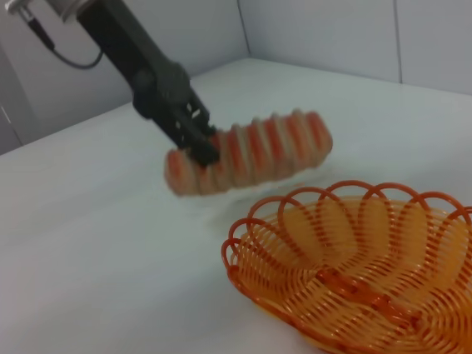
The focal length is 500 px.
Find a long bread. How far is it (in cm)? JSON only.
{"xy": [251, 150], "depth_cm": 43.7}
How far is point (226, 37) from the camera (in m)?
0.997
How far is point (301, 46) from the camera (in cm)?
84.3
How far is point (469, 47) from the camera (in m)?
0.558
